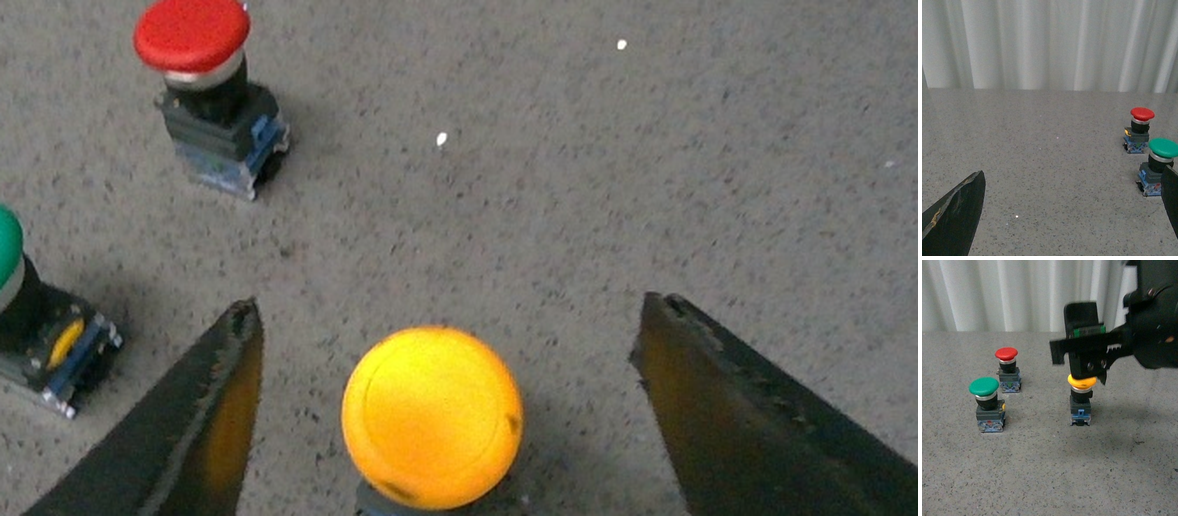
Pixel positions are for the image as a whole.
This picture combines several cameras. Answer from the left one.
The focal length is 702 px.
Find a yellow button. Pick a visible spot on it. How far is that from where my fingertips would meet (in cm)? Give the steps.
Where the fingertips would meet: at (426, 320), depth ≈ 10.0 cm
Yellow button: at (432, 418), depth ≈ 14.6 cm
Forward = object depth − fingertip depth = 14.6 − 10.0 = 4.6 cm
Right of the fingertips ≈ 0.5 cm
Down from the fingertips ≈ 3.1 cm
Distance = √(forward² + right² + down²) = √(4.6² + 0.5² + 3.1²) = 5.6 cm
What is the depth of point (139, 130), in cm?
29.9
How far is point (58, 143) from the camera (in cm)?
29.7
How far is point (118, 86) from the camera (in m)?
0.316
